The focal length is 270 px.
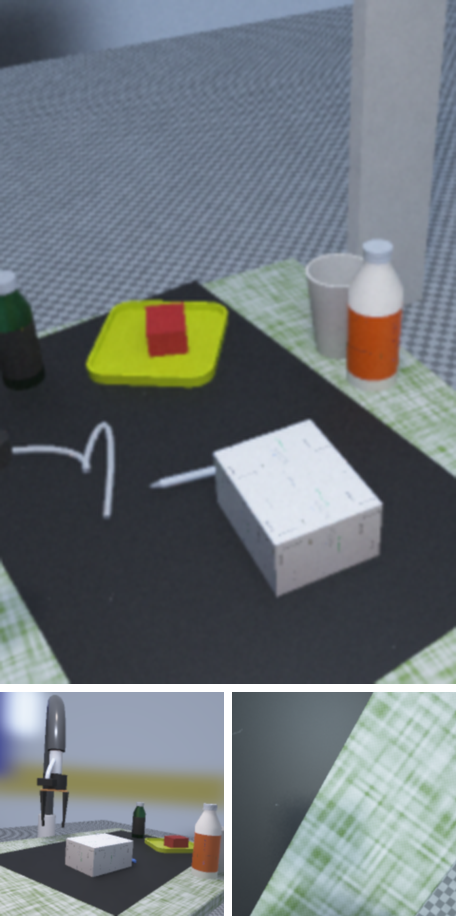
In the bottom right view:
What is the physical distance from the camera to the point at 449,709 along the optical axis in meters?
0.18

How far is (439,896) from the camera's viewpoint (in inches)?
38.66

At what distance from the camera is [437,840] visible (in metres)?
0.18

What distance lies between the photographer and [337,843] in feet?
0.58

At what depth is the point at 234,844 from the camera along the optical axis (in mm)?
175

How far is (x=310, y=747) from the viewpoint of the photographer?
17.7 centimetres

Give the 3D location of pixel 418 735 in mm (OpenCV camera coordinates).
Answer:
(48, -44, 181)

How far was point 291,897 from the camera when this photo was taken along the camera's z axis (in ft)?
0.58

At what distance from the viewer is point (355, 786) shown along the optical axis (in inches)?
7.06

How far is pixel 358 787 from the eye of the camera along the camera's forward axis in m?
0.18
